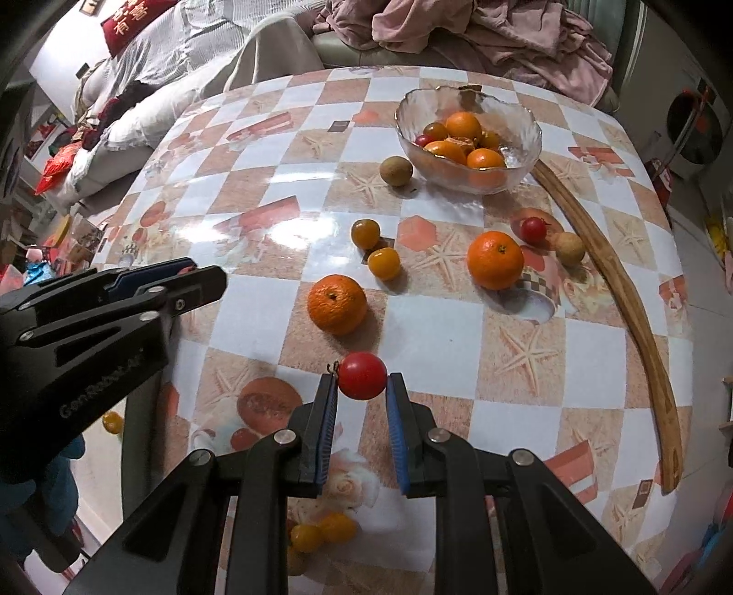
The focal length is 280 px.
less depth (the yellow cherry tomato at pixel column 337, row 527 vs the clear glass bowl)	the yellow cherry tomato
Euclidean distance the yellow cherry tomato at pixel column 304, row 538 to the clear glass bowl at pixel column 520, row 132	355 millimeters
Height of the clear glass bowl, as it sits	46 millimeters
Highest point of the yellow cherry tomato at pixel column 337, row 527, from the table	17 millimeters
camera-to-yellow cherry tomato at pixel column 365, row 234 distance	189 millimeters
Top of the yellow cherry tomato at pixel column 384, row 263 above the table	18 millimeters
